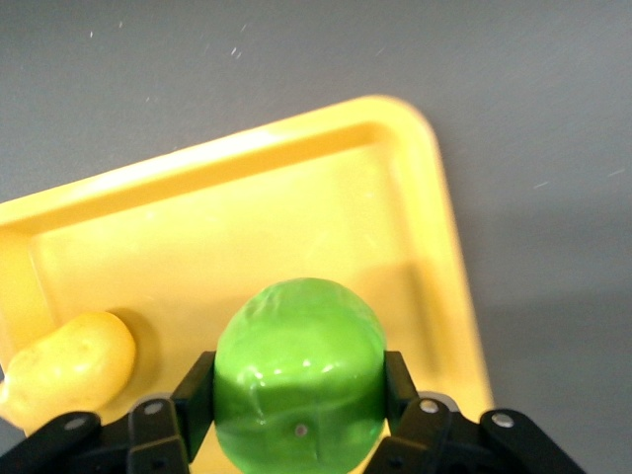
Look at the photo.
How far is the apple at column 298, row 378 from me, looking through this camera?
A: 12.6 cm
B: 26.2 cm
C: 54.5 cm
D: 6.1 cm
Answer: A
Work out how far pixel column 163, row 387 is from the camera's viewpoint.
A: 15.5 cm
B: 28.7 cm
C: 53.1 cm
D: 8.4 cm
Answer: B
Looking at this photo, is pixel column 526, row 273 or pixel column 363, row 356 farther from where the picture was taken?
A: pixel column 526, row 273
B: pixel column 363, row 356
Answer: A
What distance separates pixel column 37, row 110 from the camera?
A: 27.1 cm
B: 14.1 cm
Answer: A
